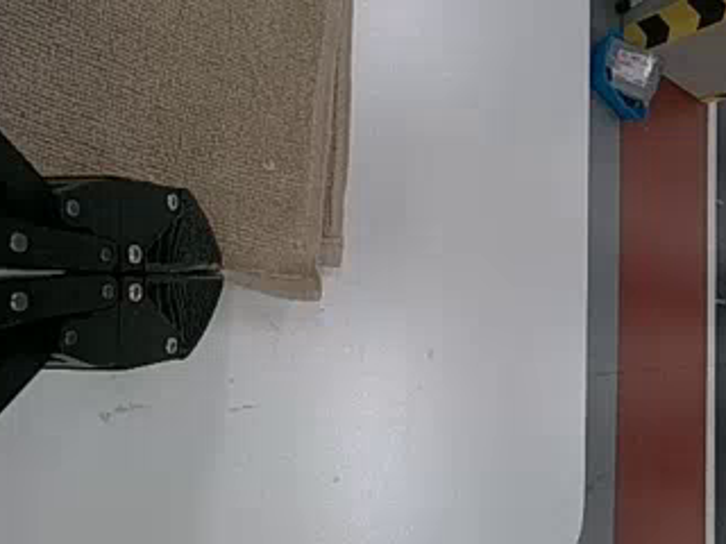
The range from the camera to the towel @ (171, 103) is 204 mm.
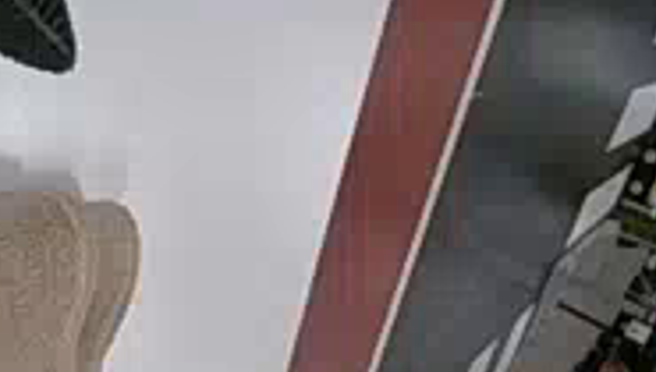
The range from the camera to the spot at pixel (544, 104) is 4167 mm.
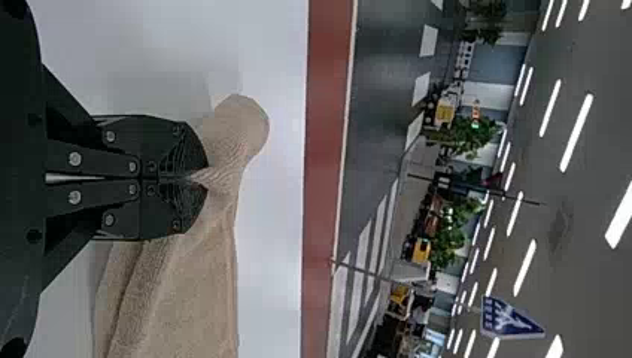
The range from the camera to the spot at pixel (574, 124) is 5468 mm.
